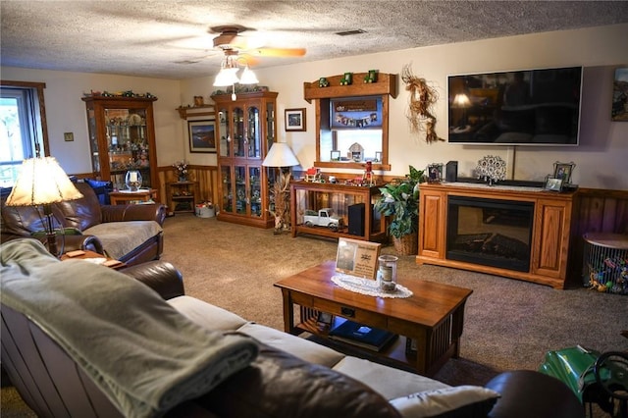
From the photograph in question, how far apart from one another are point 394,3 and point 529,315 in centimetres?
245

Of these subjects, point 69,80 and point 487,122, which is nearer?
point 487,122

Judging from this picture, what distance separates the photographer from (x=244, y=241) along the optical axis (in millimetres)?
5609

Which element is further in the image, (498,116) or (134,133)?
(134,133)

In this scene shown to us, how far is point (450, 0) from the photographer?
3.03m

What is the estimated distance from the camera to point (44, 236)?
10.6 feet

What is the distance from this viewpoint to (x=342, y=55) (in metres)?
5.35

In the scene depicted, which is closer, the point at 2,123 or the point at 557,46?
the point at 557,46

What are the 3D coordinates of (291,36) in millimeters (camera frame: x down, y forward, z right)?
(-1578, 4086, -202)

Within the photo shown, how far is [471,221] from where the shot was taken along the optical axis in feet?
14.3

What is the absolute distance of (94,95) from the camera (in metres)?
6.36

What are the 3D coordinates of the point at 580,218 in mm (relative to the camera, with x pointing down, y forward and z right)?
(89, 4238, 2533)

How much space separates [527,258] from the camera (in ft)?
13.4

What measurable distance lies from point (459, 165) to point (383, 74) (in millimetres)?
1386

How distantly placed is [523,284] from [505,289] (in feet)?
0.87

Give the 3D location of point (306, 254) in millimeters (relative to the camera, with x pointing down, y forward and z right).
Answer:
(513, 5016, -83)

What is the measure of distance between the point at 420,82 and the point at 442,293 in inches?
121

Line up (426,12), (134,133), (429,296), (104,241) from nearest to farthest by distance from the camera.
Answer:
(429,296), (426,12), (104,241), (134,133)

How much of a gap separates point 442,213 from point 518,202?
723mm

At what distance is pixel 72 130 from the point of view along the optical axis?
21.0 feet

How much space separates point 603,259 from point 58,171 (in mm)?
4214

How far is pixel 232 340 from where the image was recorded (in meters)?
1.01

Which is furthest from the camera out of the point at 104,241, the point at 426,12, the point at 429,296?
the point at 104,241
